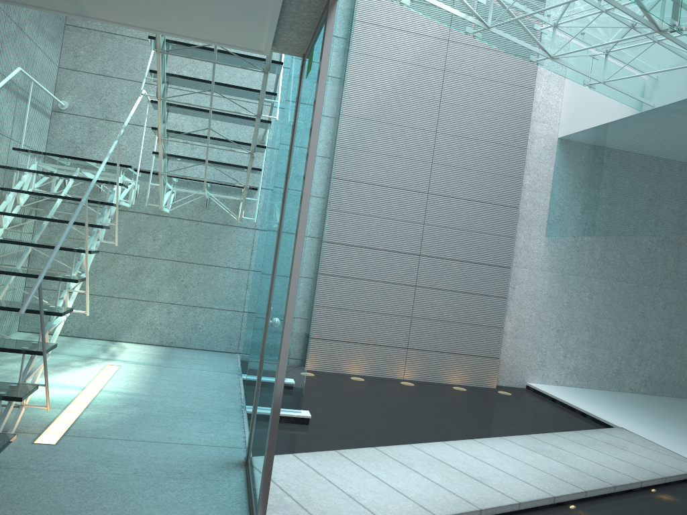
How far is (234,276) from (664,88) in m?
4.10

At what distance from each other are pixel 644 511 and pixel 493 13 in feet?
10.5

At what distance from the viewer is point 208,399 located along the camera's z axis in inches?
156

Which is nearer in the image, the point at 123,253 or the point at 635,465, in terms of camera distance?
the point at 635,465

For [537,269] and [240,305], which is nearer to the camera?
[240,305]

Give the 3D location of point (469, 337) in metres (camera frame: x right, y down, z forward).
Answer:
(1.27, 1.02, 6.00)

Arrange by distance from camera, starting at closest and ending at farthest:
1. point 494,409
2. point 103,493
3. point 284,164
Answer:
point 103,493 < point 284,164 < point 494,409

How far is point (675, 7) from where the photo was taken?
3464 millimetres

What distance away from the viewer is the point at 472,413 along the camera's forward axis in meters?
4.86

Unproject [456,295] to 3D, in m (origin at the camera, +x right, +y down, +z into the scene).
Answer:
(1.14, 0.59, 5.98)

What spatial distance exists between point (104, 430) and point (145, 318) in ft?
8.32

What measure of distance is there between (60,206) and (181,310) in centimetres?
144

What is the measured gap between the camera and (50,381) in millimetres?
3893

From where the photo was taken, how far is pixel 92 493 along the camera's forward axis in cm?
237

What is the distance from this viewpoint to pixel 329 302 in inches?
226

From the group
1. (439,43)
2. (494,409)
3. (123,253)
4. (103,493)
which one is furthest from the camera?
(439,43)

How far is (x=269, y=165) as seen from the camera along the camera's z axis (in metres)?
4.77

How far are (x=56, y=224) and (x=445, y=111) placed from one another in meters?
3.85

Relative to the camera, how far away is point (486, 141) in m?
6.05

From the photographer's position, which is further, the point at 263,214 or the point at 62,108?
the point at 62,108

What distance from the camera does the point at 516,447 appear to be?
3.83 m

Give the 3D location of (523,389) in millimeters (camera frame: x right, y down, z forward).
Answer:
(1882, 1599, 6211)

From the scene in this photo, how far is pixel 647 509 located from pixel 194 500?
240cm
